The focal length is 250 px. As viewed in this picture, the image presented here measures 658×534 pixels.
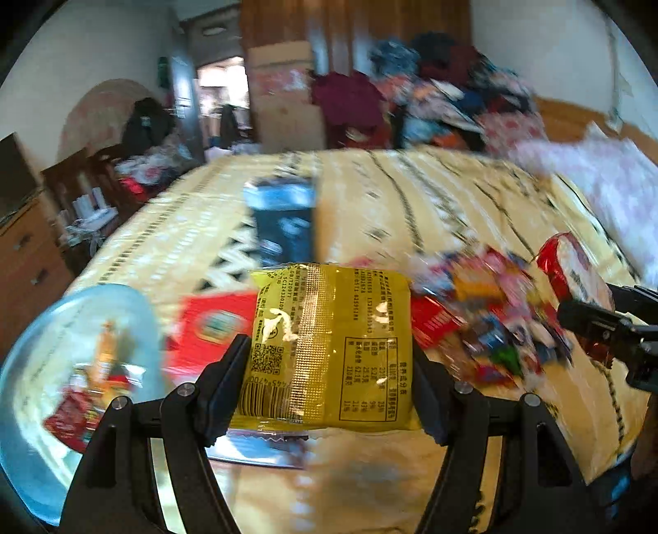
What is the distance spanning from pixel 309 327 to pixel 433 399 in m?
0.055

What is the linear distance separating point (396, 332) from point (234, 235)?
550 millimetres

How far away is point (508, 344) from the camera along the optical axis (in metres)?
0.288

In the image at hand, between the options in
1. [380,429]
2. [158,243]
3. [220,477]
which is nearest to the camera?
[380,429]

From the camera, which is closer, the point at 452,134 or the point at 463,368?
the point at 463,368

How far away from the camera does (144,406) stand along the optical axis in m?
0.061

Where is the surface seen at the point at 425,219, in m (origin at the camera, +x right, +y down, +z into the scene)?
(0.253, -0.138, 0.611)

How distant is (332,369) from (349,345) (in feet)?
0.037

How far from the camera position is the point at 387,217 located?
617 mm

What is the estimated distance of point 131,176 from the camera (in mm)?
1320

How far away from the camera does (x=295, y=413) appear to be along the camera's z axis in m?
0.082

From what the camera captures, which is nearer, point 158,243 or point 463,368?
point 463,368

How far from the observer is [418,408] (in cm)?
7.8

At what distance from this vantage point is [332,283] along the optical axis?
0.359 feet

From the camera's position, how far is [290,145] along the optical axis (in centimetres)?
151.5

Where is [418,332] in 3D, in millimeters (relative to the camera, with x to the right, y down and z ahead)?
(127, 85, 337)

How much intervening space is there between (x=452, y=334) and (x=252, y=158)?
3.917 feet
